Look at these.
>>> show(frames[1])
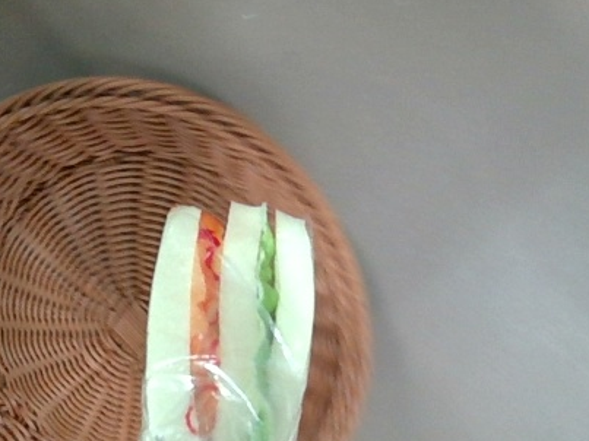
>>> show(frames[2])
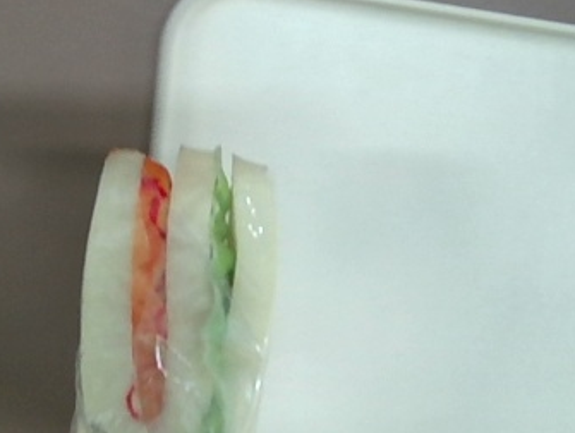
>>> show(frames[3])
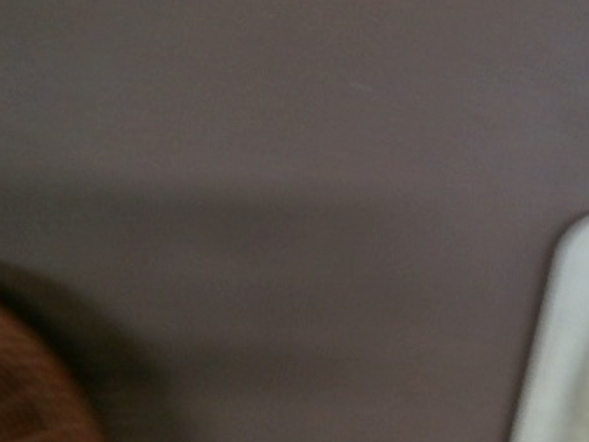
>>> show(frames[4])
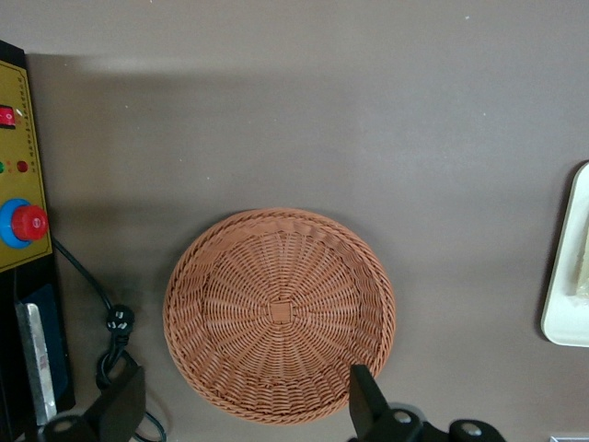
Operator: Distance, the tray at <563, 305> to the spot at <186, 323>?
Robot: about 52.9 cm
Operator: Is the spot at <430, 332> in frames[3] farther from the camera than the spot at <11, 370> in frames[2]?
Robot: yes
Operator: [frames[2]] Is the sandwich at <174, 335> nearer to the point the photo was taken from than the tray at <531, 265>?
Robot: yes
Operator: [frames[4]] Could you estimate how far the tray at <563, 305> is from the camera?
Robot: about 50.8 cm
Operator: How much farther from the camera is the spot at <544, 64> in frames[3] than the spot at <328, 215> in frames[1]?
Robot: 7.5 cm
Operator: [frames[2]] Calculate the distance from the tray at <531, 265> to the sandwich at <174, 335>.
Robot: about 24.4 cm
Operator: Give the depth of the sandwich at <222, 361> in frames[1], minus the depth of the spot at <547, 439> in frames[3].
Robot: -25.2 cm
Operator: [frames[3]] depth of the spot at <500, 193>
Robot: about 38.7 cm
